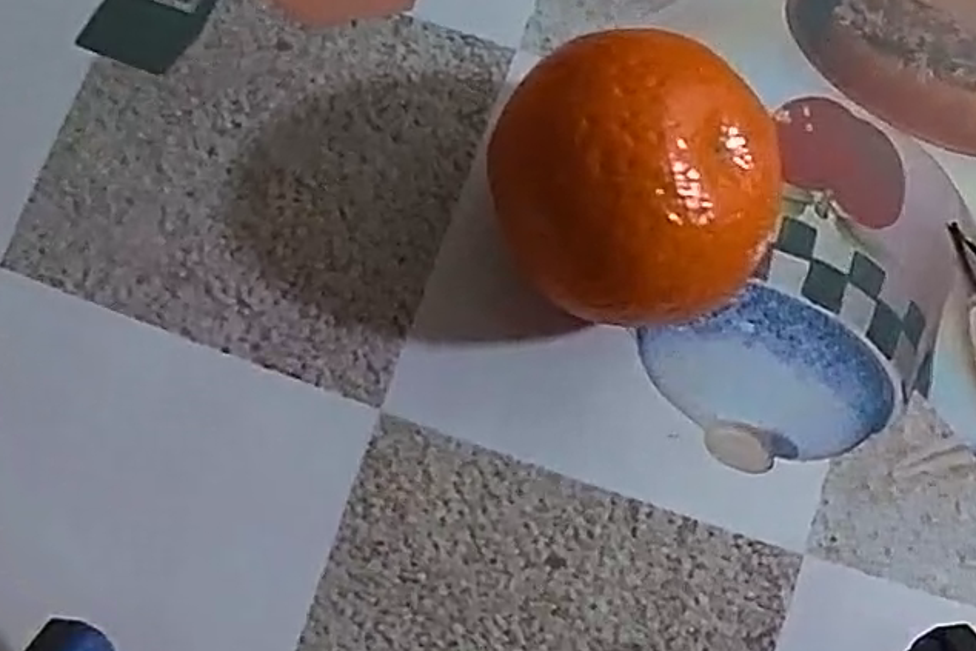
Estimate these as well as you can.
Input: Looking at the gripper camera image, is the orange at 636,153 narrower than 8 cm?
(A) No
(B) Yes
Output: (B) Yes
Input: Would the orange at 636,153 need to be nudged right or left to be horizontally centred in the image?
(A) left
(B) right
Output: (A) left
